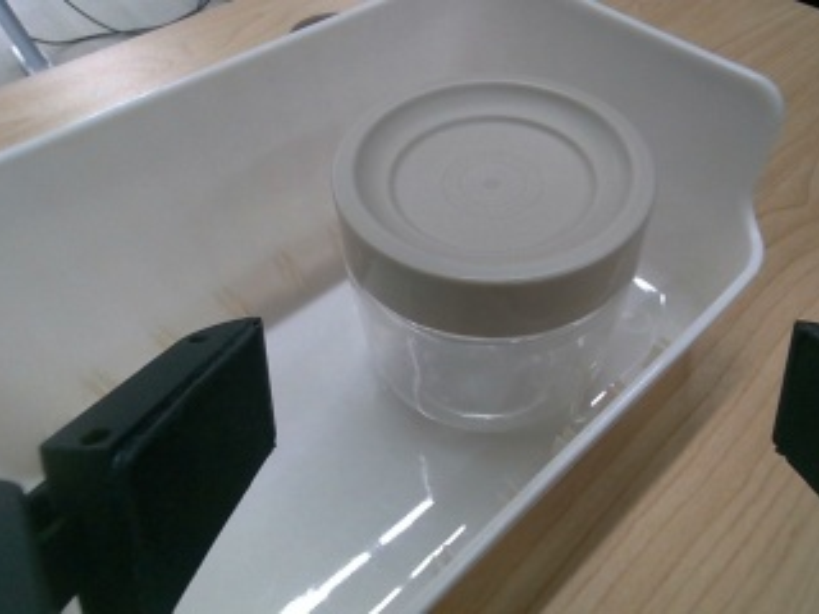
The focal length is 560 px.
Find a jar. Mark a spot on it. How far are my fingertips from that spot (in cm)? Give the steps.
Where the fingertips would meet: pixel (523, 344), depth ≈ 11.4 cm
Jar: pixel (497, 185), depth ≈ 13.8 cm
Forward = object depth - fingertip depth = 13.8 - 11.4 = 2.4 cm
Right of the fingertips ≈ -0.4 cm
Down from the fingertips ≈ -3.8 cm
Total distance = √(forward² + right² + down²) = √(2.4² + (-0.4)² + (-3.8)²) = 4.5 cm
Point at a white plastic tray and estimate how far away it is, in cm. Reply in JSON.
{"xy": [139, 228], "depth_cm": 17.0}
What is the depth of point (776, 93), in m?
0.156
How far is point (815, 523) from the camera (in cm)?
17.1
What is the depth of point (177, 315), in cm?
19.5
